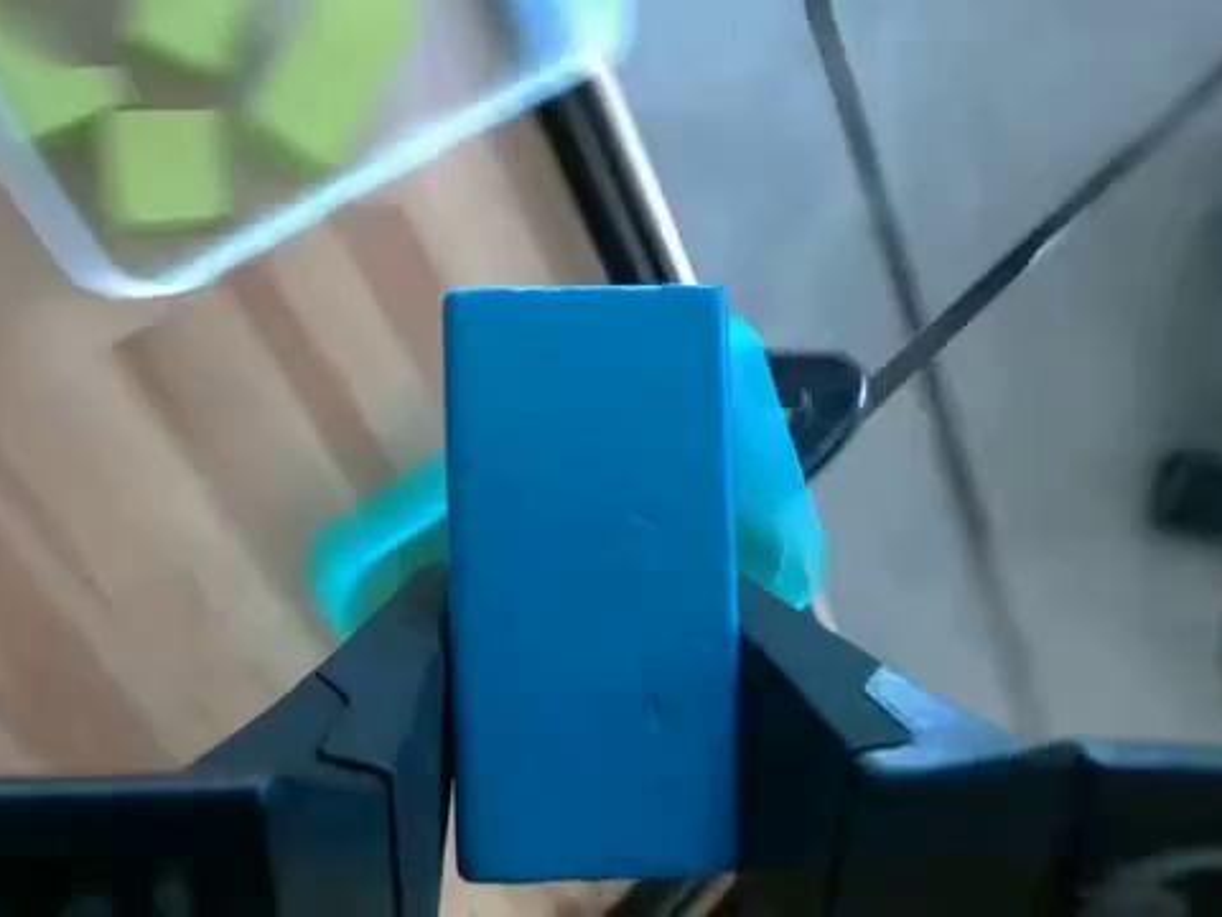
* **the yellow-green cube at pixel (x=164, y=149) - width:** 4 centimeters.
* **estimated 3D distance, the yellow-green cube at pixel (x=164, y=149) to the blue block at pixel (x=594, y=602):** 24 centimeters.
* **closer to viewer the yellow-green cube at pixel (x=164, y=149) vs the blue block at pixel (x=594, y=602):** The blue block.
